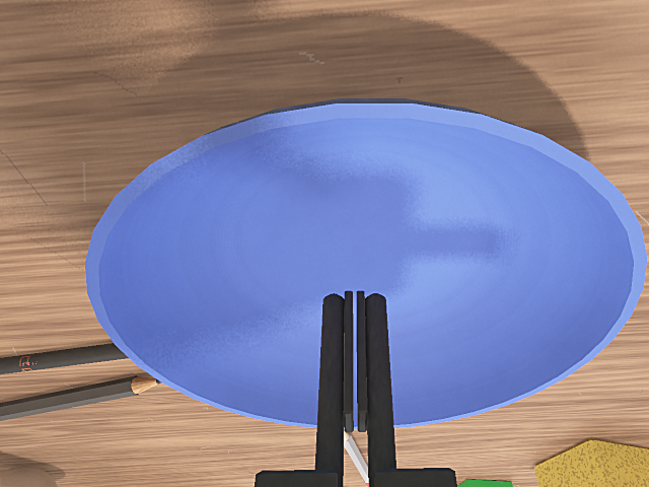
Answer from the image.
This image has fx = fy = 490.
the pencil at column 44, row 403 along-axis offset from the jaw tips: 0.024 meters
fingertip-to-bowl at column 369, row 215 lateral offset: 0.005 meters to the right
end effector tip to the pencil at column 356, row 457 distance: 0.197 meters
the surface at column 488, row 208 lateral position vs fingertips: 0.040 meters to the right
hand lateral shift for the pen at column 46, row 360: 0.131 meters to the left
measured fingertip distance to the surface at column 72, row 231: 0.095 meters
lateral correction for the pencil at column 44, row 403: 0.151 meters to the left
